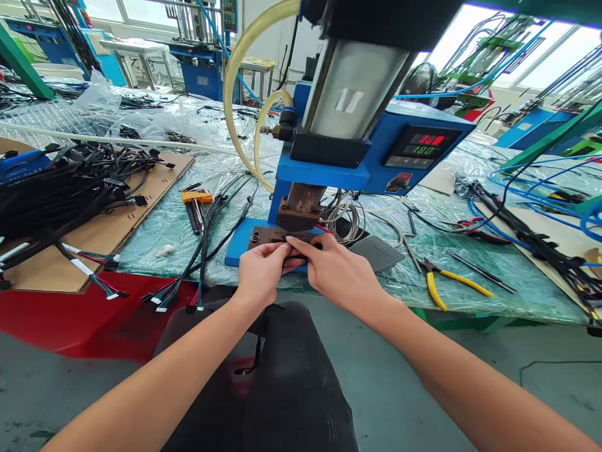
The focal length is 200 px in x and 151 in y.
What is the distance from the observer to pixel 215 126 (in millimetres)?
781

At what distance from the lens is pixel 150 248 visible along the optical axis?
0.316 metres

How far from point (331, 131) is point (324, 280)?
208 millimetres

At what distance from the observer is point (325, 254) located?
264 millimetres

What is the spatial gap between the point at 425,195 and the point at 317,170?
2.044 feet

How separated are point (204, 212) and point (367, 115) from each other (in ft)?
1.229

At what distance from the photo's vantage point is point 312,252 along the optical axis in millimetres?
273

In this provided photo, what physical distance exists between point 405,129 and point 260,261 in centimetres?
24.2

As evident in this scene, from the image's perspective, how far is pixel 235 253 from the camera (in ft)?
1.069

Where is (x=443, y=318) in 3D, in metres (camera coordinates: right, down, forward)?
(0.725, 0.636, 1.113)

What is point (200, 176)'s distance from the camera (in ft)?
1.688

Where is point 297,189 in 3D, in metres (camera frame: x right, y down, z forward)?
(-0.005, -0.057, 0.233)

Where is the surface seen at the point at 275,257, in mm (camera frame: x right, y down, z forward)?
(-36, 57, 268)

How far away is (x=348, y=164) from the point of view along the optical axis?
0.174m

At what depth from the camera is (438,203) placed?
64.3 centimetres

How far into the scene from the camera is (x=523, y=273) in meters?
0.478

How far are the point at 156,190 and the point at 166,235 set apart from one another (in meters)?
0.169
